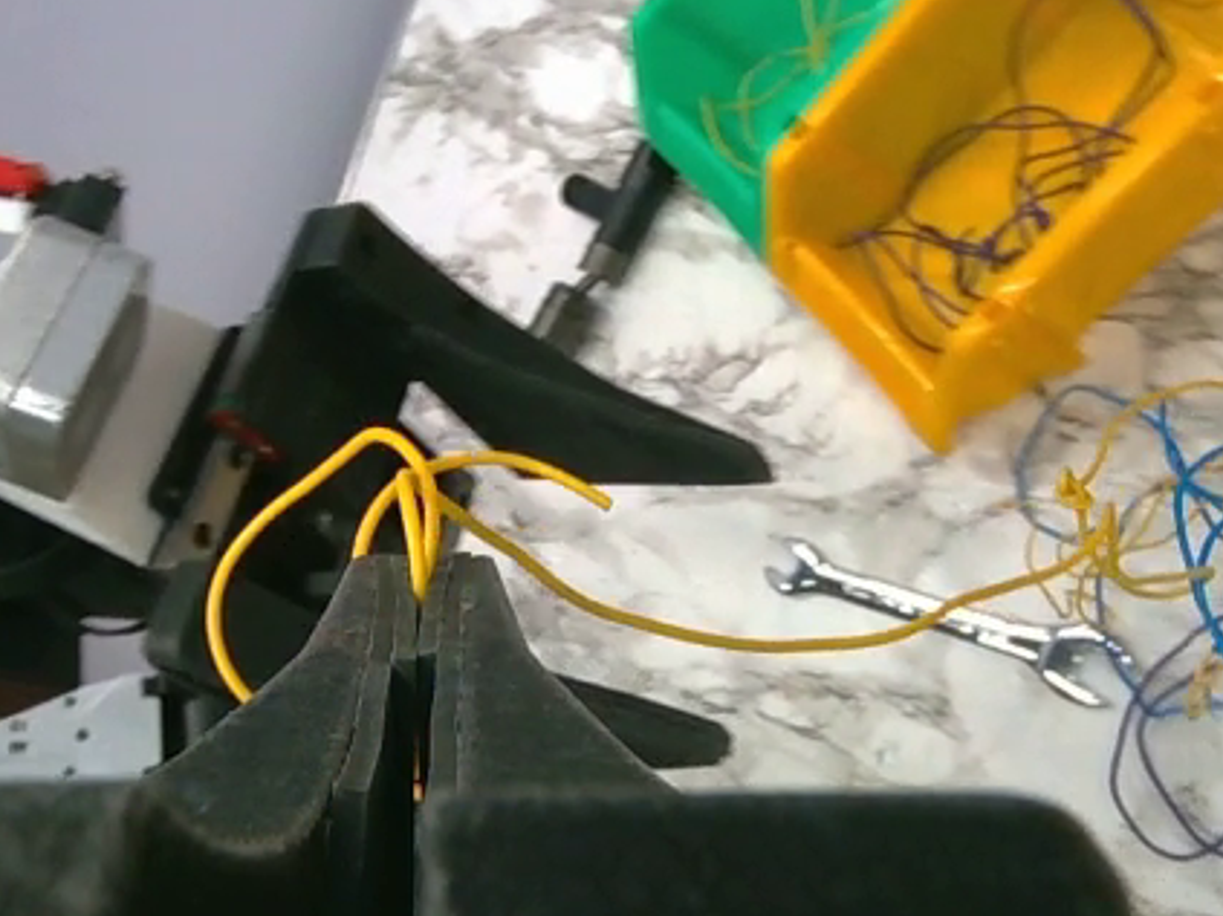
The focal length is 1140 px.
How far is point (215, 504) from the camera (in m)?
0.243
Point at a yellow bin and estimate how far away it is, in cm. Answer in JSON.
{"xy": [1218, 119], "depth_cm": 34.5}
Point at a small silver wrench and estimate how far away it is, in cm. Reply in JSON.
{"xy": [1053, 648], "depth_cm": 41.1}
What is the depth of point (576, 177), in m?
0.625
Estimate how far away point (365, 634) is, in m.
0.108
